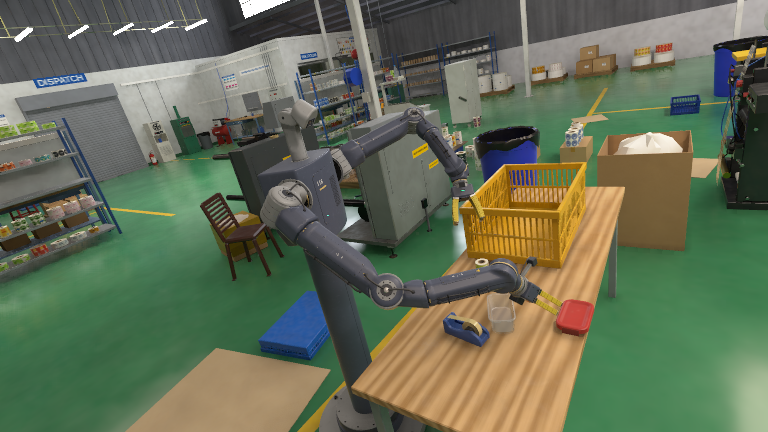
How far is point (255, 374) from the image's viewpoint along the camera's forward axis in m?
2.443

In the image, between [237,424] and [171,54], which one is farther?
[171,54]

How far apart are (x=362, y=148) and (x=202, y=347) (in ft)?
6.943

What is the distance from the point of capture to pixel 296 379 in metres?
2.327

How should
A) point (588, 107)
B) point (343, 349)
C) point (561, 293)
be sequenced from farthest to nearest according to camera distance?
point (588, 107) → point (343, 349) → point (561, 293)

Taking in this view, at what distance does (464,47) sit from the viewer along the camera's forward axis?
46.581 feet

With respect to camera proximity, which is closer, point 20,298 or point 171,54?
point 20,298

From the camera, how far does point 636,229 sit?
282.4 cm

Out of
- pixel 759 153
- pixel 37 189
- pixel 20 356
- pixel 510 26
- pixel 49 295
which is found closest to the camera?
pixel 759 153

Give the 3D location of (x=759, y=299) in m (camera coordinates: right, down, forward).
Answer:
(2.108, 0.469, 2.164)

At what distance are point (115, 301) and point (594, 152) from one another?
5846 mm

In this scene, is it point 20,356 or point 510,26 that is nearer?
point 20,356

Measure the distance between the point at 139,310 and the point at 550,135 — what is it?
19.990 ft

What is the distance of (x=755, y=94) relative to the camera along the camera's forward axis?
2499 millimetres

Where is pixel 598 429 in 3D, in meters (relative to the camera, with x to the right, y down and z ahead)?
(0.931, 0.927, 1.673)

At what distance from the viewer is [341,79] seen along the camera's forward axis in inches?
426.84

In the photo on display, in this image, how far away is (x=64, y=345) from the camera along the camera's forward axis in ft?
10.761

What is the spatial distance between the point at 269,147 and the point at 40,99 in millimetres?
10870

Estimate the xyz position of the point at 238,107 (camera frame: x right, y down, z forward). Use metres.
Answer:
(-5.380, -4.012, 14.251)

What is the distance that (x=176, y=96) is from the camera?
1412.2cm

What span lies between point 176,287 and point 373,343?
245.9 cm

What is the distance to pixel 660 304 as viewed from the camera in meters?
2.285

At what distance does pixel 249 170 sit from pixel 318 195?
3.187 meters
